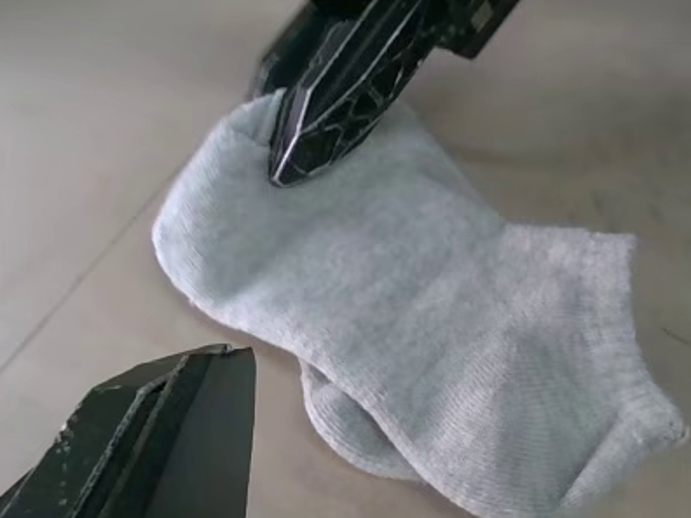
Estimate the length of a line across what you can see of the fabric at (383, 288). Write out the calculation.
Real size ≈ 16.9 cm
Edges: (182, 174), (663, 448)
Apparent size = √((663 - 182)² + (448 - 174)²) = 554 px
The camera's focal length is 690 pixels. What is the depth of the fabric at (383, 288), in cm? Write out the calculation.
Distance from the camera = focal length · real size / apparent size = 690 · 16.9 / 554 = 21.0 cm
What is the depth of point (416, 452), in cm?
17.5
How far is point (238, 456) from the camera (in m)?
0.091
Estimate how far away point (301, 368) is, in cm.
19.9
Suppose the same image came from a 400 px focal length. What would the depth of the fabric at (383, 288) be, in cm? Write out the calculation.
Distance from the camera = focal length · real size / apparent size = 400 · 16.9 / 554 = 12.2 cm
